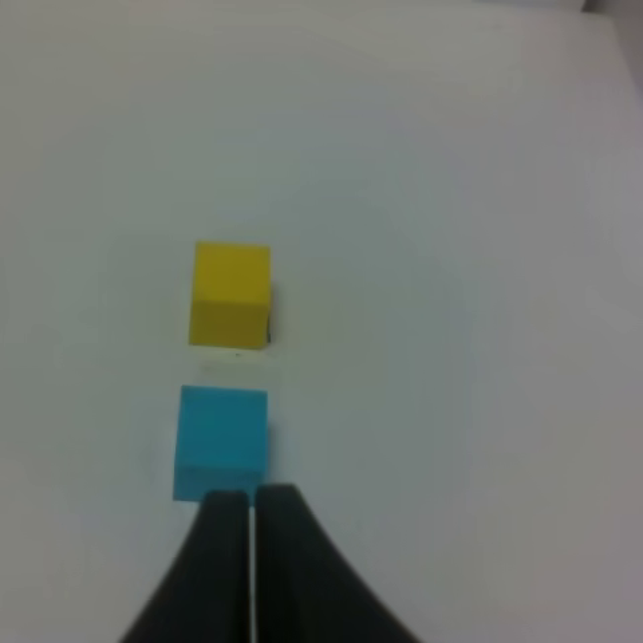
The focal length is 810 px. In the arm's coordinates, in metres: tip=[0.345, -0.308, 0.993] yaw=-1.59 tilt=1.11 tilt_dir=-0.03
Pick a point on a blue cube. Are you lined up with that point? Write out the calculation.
Blue cube: pixel (221, 442)
Going straight down, the gripper lands: below the picture
Gap right in the picture ≈ 0.011 m
Gap up in the picture ≈ 0.137 m
Picture right, in the arm's axes = (cos(yaw), sin(yaw)) = (cos(-1.59), sin(-1.59)) = (-0.019, -1.000)
Picture up, in the arm's axes = (-sin(yaw), cos(yaw)) = (1.000, -0.019)
Move = gap right × picture right + gap up × picture up = 0.011 × (-0.019, -1.000) + 0.137 × (1.000, -0.019) = (0.137, -0.014) m
New position = tip + move = (0.345, -0.308) + (0.137, -0.014) = (0.482, -0.322) m
Distance to move = √(0.137² + (-0.014)²) = 0.138 m
Lined up (within 0.02 m)? 0.138 ≥ 0.02, so no
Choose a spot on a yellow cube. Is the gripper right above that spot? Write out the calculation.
Yellow cube: pixel (231, 308)
Going straight down, the gripper lands: below the picture
Gap right in the picture ≈ 0.018 m
Gap up in the picture ≈ 0.214 m
Picture right, in the arm's axes = (cos(yaw), sin(yaw)) = (cos(-1.59), sin(-1.59)) = (-0.019, -1.000)
Picture up, in the arm's axes = (-sin(yaw), cos(yaw)) = (1.000, -0.019)
Move = gap right × picture right + gap up × picture up = 0.018 × (-0.019, -1.000) + 0.214 × (1.000, -0.019) = (0.214, -0.022) m
New position = tip + move = (0.345, -0.308) + (0.214, -0.022) = (0.559, -0.330) m
Distance to move = √(0.214² + (-0.022)²) = 0.215 m
Lined up (within 0.02 m)? 0.215 ≥ 0.02, so no
